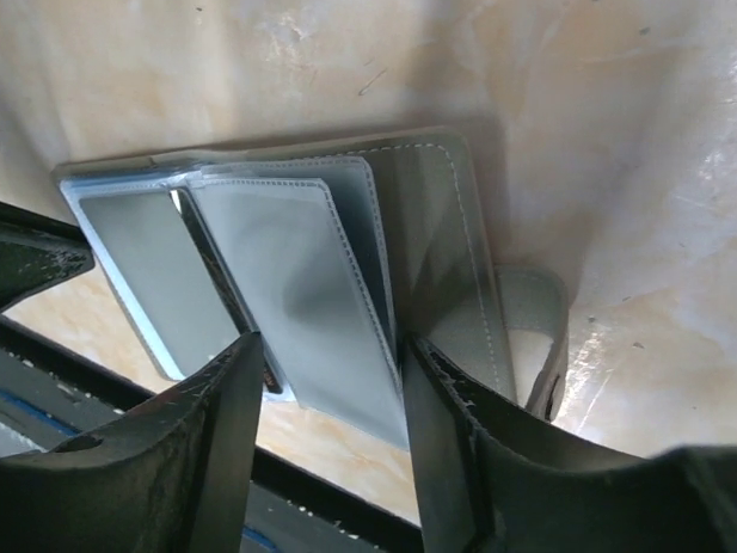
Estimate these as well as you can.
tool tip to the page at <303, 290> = 0.7 in.
